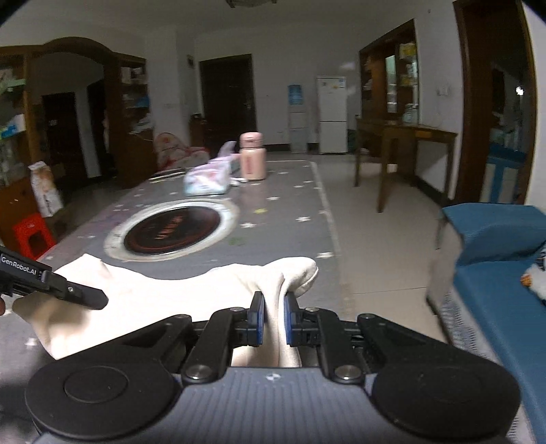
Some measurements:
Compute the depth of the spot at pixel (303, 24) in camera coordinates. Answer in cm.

Depth: 344.2cm.

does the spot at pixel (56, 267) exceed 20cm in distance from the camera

yep

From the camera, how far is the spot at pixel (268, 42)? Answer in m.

Maybe 3.670m.

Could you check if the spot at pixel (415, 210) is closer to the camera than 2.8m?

yep

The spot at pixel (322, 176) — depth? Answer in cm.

The camera is 310.5cm from the spot at pixel (322, 176).

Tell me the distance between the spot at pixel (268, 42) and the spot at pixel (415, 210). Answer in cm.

Around 394.5cm.

